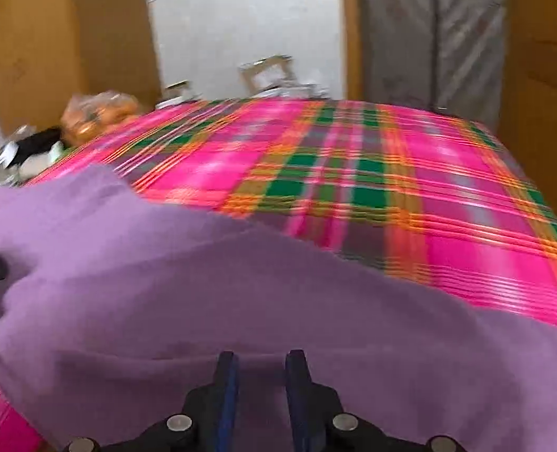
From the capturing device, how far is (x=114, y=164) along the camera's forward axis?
0.423 meters

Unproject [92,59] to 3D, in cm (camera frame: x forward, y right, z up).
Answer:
(106.1, -75.0, 73.6)

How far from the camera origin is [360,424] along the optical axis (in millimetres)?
68

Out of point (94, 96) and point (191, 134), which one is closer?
point (191, 134)

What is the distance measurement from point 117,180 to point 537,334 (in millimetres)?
378

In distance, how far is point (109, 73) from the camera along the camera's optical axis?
1.180 metres

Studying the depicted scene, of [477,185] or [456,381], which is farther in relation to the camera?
[477,185]

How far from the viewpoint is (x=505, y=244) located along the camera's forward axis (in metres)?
0.214

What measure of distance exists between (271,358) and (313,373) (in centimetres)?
1.9

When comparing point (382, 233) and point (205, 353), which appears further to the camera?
point (382, 233)

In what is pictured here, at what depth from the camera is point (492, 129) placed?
57.38 inches

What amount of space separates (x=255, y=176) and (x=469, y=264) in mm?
216

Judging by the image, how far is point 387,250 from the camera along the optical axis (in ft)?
0.698

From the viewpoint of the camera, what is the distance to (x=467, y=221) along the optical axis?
242mm

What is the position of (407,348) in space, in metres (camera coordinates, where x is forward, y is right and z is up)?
(0.134, 0.061, -0.055)

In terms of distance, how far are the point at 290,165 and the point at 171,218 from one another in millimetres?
156

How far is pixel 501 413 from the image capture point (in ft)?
0.324

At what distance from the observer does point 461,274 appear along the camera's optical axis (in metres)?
0.190

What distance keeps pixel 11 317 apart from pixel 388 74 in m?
1.781

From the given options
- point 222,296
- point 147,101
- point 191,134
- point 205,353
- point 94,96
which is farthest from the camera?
point 147,101

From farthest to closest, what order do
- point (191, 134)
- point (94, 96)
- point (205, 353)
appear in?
point (94, 96) → point (191, 134) → point (205, 353)

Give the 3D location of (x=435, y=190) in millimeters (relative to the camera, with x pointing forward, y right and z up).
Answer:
(289, 153, 39)

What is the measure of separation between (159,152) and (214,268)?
31.0 centimetres
